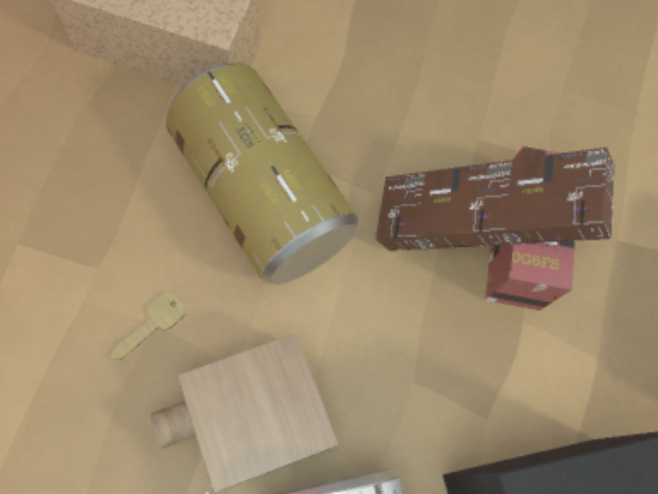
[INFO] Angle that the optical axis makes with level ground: 70°
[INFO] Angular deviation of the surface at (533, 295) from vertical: 0°
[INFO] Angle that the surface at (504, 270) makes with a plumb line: 1°
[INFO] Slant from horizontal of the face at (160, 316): 1°
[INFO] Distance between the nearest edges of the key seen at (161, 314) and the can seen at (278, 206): 51mm
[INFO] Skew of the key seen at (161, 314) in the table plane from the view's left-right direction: 44°
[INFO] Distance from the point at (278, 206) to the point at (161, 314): 104mm
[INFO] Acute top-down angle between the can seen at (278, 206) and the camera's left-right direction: 57°
